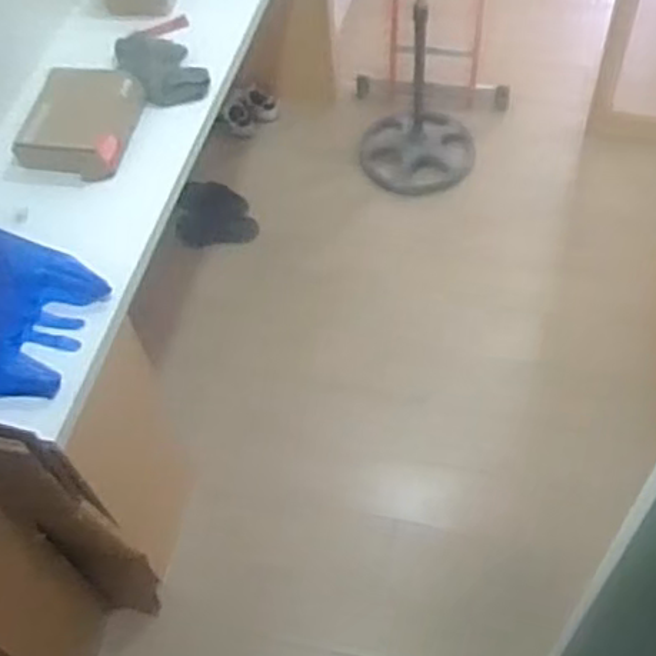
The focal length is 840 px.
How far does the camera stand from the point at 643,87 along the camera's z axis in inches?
98.90

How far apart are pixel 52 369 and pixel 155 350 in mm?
943

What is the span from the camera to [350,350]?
8.919 ft

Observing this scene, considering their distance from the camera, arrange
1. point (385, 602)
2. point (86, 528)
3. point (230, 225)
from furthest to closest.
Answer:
point (230, 225) > point (385, 602) > point (86, 528)

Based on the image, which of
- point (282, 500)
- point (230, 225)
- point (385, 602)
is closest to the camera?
point (385, 602)

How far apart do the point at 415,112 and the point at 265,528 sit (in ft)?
4.571

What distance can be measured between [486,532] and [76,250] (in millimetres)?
1173

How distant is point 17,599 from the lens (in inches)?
60.92

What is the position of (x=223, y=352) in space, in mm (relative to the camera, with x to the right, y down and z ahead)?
(-321, 82, 2610)

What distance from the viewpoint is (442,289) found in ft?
8.887

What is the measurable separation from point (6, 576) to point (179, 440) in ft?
2.319

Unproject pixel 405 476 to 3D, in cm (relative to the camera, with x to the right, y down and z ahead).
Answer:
(21.2, 40.8, 224.4)

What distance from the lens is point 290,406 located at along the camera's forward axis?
8.259 ft

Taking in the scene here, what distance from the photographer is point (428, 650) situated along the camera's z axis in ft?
6.455

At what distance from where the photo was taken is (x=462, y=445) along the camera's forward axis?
2246 millimetres

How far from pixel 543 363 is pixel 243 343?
954 millimetres

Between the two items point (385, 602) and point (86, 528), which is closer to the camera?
point (86, 528)

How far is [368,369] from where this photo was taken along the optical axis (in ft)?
8.930

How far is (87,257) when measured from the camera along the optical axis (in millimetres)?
1729

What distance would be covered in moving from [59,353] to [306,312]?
1.202m

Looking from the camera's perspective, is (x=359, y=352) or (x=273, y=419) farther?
(x=359, y=352)

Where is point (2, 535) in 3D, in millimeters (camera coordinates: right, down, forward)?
(-582, 373, 1482)

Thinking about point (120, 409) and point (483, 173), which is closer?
point (120, 409)
